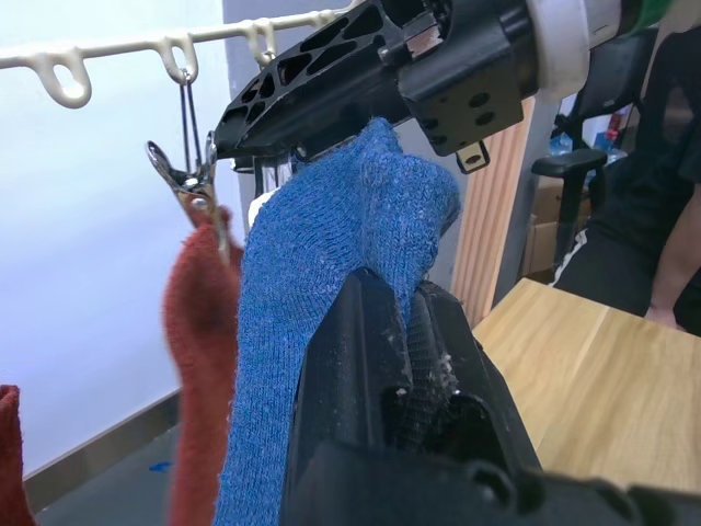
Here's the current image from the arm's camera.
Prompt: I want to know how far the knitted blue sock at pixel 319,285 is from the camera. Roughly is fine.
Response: approx. 10 cm

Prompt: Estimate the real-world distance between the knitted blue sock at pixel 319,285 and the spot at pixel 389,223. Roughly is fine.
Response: approx. 2 cm

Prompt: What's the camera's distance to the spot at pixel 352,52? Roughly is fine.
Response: approx. 12 cm

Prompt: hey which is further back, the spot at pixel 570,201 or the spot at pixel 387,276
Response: the spot at pixel 570,201

